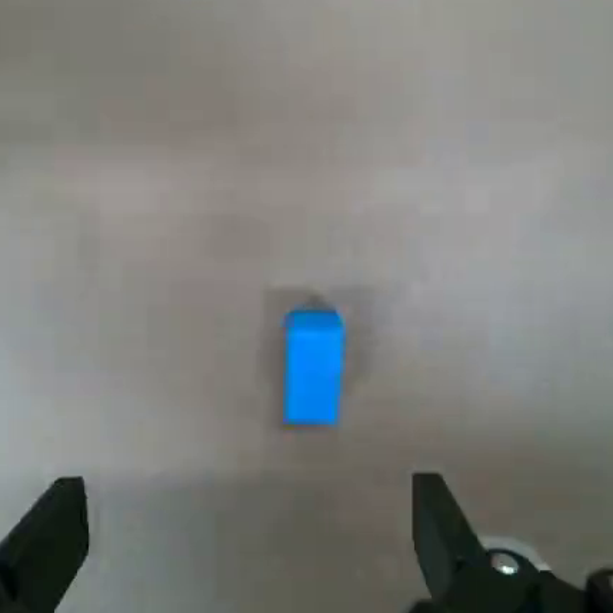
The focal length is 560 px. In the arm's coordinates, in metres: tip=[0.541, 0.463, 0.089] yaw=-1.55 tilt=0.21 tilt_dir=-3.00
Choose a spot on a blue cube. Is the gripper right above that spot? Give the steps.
Blue cube: at (313, 365)
Spot straight below the gripper: (259, 354)
Gap right in the image ≈ 0.020 m
Gap up in the image ≈ 0.007 m
Image right, in the arm's axes = (cos(yaw), sin(yaw)) = (cos(-1.55), sin(-1.55)) = (0.021, -1.000)
Image up, in the arm's axes = (-sin(yaw), cos(yaw)) = (1.000, 0.021)
Move = gap right × image right + gap up × image up = 0.020 × (0.021, -1.000) + 0.007 × (1.000, 0.021) = (0.007, -0.020) m
Target = tip + move = (0.541, 0.463) + (0.007, -0.020) = (0.548, 0.443) m
Length of the move = √(0.007² + (-0.020)²) = 0.021 m
Lined up (within 0.02 m)? 0.021 ≥ 0.02, so no
